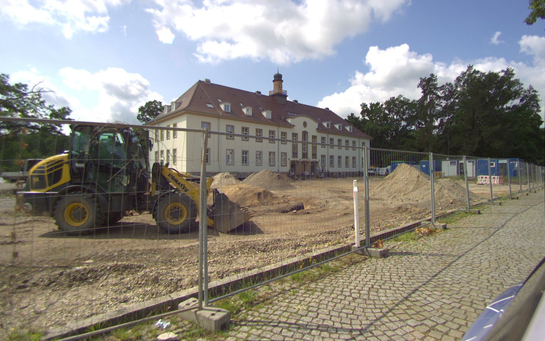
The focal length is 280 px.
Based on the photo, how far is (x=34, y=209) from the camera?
6.38m

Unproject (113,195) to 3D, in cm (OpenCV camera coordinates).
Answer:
(-365, 63, 664)

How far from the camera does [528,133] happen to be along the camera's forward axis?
6743 cm

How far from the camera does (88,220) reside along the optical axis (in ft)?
21.0

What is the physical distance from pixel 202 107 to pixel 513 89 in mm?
68560

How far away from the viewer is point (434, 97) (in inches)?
2605

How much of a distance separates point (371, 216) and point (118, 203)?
797cm

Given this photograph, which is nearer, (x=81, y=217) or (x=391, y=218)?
(x=81, y=217)

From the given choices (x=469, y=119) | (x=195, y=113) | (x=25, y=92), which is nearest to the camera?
(x=195, y=113)

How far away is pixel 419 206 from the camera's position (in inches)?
497

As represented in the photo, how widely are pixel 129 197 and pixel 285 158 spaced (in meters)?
46.4

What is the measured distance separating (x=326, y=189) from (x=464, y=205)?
51.7ft

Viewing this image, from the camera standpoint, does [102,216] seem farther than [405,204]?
No

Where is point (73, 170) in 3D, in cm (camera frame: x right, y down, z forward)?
(-455, 6, 655)

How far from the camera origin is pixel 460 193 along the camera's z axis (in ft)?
49.3

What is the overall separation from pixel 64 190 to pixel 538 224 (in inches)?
470

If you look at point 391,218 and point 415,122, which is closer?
point 391,218

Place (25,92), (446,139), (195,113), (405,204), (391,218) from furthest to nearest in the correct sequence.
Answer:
(446,139) > (25,92) > (195,113) > (405,204) > (391,218)

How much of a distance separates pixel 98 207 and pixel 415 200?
14606 millimetres

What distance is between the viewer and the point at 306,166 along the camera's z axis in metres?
57.0

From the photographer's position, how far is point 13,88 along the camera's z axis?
1977 inches

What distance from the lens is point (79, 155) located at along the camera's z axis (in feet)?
22.4

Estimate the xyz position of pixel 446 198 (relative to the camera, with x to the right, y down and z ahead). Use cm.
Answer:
(815, 138, 1291)
